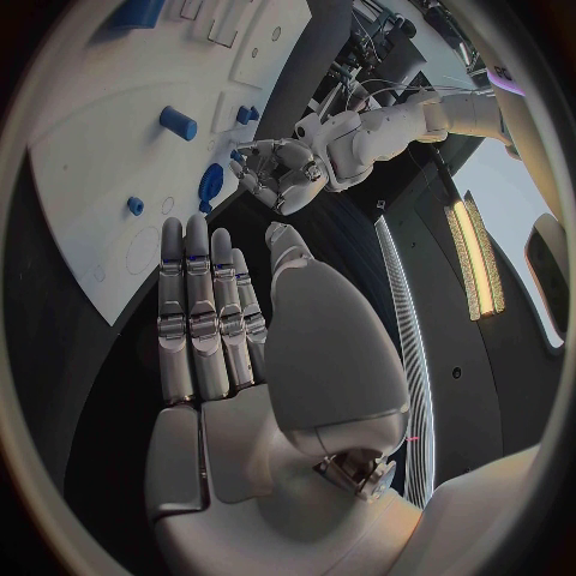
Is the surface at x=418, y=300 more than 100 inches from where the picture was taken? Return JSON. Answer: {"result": false}
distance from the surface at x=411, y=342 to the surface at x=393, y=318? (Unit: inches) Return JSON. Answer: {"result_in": 13.9}
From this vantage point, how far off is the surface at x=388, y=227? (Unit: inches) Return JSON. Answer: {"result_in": 101.4}
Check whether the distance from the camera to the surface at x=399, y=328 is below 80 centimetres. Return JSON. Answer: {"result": false}
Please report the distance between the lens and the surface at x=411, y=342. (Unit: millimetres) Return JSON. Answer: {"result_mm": 1560}
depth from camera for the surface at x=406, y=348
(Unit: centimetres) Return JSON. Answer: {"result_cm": 158.1}
